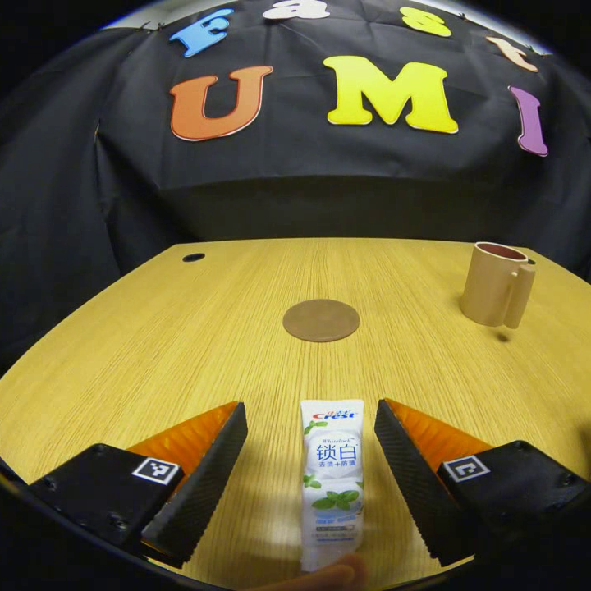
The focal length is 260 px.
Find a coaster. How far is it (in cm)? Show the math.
Pixel: (322, 321)
Edge pixels: (283, 320), (359, 320)
Span in the image = 359 - 283 = 76 px
Real span ≈ 8.2 cm
Depth = focal length × real span / span in the image = 260 × 8.2 / 76 = 28.1 cm
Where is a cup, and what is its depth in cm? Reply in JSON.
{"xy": [501, 273], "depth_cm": 22.1}
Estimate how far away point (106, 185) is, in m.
0.496
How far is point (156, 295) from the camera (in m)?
0.350
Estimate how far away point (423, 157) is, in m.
0.516
